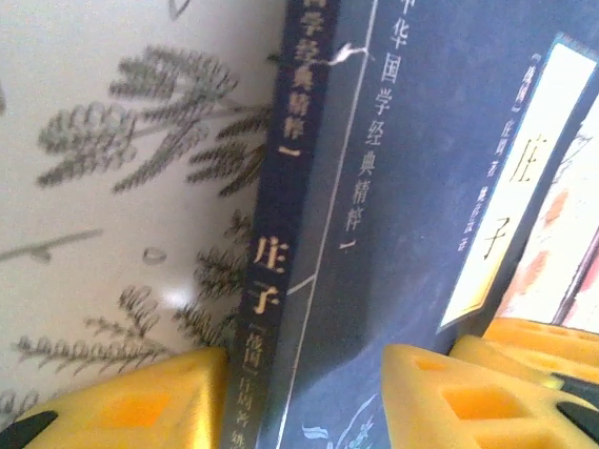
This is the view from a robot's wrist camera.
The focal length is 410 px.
I'm wondering how far point column 39, row 384 is from point column 512, row 300. Reply in plain English. -> The actual distance between point column 512, row 300 and point column 39, row 384 is close to 210 mm.
Guess how far point column 323, row 439 is from the lens. Reply in plain English. -> The range from the camera to point column 323, row 439 is 109 mm.
Of point column 39, row 384 and point column 514, row 143, which one is farther from the camera? Reply in plain English. -> Measured from the camera, the farther of point column 514, row 143 and point column 39, row 384 is point column 514, row 143.
How far is point column 323, row 439 to point column 453, row 3? Reply in plain English. -> A straight line from point column 323, row 439 to point column 453, row 3 would be 105 mm long.
Which is the closer of the two, point column 453, row 3 or point column 512, row 109? Reply in plain English. -> Weighing point column 453, row 3 against point column 512, row 109 for camera distance, the nearer is point column 453, row 3.
Report the point-to-point distance between point column 514, row 143 and point column 27, row 350. Reply in plain English. -> As the crow flies, point column 514, row 143 to point column 27, row 350 is 122 mm.
Estimate the camera's range to point column 512, row 300. Reply in plain English. -> Point column 512, row 300 sits 212 mm from the camera.
